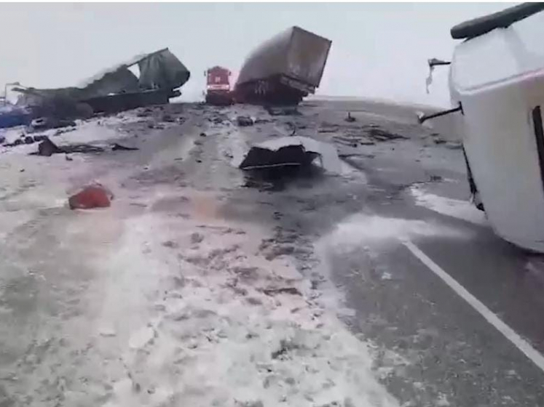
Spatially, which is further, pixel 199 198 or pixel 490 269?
pixel 199 198

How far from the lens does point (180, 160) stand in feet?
25.6

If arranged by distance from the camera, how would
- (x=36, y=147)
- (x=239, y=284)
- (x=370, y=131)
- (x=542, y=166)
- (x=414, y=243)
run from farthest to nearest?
(x=370, y=131)
(x=36, y=147)
(x=414, y=243)
(x=239, y=284)
(x=542, y=166)

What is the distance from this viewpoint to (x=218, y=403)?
8.48ft

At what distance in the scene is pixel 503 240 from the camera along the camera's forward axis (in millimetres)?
4644

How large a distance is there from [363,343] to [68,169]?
5018 millimetres

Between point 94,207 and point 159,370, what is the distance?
3.01 meters

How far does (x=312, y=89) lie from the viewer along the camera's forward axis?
506 inches

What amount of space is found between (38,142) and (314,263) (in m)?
6.04

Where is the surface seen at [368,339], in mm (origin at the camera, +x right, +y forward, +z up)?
(472, 3154, -670)

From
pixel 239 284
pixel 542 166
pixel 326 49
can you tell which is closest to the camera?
pixel 542 166

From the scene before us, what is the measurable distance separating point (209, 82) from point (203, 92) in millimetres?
340

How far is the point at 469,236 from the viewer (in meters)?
4.95

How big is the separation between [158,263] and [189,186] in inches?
95.7

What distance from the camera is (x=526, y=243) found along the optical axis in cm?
365

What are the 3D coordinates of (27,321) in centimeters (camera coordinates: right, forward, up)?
(-125, 329, -61)

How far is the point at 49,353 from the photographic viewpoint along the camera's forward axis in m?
2.97

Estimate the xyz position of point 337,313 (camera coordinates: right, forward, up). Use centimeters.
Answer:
(35, 347, -60)

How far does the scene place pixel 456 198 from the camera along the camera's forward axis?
250 inches

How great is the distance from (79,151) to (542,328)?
662 cm

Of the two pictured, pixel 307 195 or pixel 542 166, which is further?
pixel 307 195

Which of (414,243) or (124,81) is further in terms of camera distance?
(124,81)

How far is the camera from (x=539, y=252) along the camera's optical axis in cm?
384
